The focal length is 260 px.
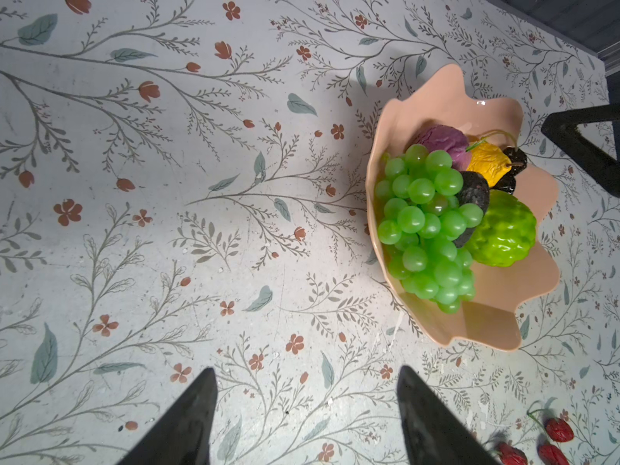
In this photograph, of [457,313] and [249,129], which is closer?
[249,129]

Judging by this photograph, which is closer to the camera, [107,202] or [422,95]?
[107,202]

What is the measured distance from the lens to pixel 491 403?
32.0cm

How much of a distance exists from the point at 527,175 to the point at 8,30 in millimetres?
480

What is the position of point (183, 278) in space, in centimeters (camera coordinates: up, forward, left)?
(-3.4, 20.5, 10.0)

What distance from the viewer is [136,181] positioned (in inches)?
7.83

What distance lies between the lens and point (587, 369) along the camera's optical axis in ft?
1.313

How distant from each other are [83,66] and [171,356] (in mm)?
215

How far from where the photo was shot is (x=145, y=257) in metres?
0.196

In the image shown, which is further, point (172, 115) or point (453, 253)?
point (172, 115)

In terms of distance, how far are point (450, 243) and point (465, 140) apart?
0.358 ft

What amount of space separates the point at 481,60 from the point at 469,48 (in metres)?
0.024

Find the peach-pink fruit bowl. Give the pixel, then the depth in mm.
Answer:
[488,334], 249 mm

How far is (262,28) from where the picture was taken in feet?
0.824

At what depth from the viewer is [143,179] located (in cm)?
20.1

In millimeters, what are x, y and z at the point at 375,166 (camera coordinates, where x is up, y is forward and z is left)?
(54, 228, -57)

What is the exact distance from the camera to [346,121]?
278mm

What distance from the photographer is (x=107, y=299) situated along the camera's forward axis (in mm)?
185
